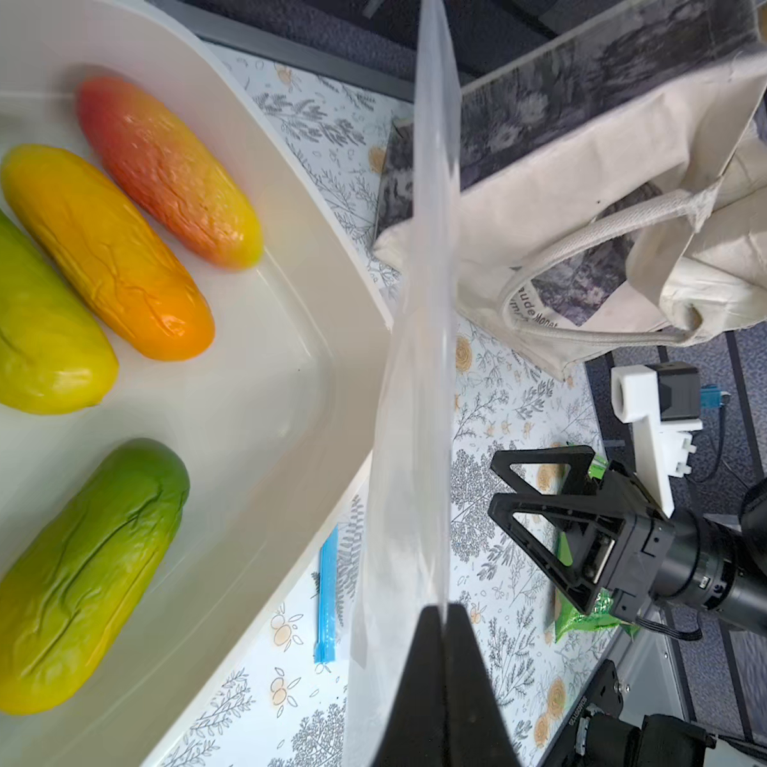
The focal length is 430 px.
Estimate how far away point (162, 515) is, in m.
0.221
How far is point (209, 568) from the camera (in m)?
0.272
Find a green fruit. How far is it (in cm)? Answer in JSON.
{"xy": [69, 592], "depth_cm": 19.6}
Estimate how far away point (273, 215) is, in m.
0.294
